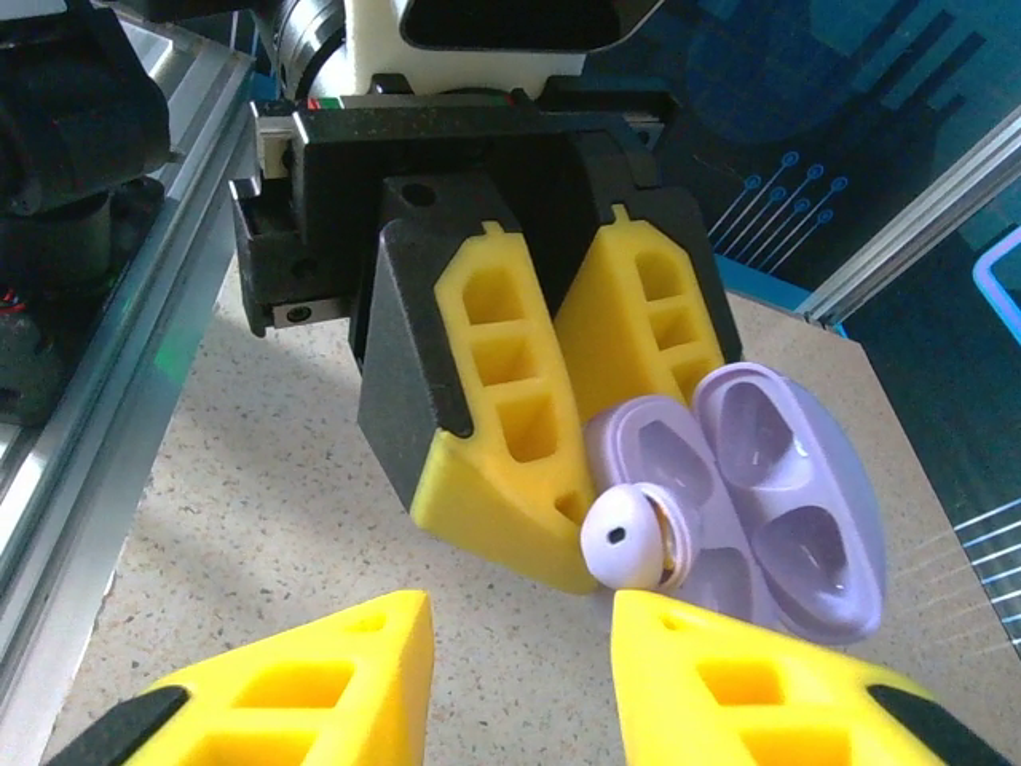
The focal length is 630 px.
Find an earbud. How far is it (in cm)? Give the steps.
Pixel: (635, 535)
Edges: (581, 537), (691, 537)
Span in pixels = 691 - 581 = 110 px
Physical span ≈ 1.6 cm
Depth = focal length * physical span / span in pixels = 630 * 1.6 / 110 = 9.2 cm
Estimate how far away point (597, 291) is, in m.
0.12
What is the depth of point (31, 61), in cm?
24.7
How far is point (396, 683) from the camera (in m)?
0.07
